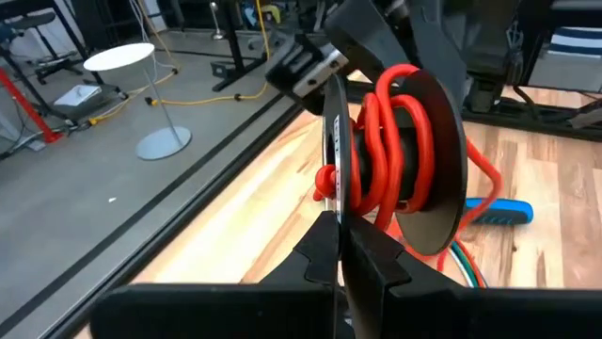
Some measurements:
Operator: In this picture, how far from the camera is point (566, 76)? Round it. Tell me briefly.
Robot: 217 centimetres from the camera.
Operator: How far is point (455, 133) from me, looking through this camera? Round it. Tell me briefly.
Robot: It's 11 centimetres away.
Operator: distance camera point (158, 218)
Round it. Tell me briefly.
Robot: 165 centimetres.
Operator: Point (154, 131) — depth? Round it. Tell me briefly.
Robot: Somewhere near 242 centimetres.
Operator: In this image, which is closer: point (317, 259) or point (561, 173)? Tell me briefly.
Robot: Point (317, 259) sits closer.
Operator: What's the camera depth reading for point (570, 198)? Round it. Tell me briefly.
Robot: Roughly 44 centimetres.
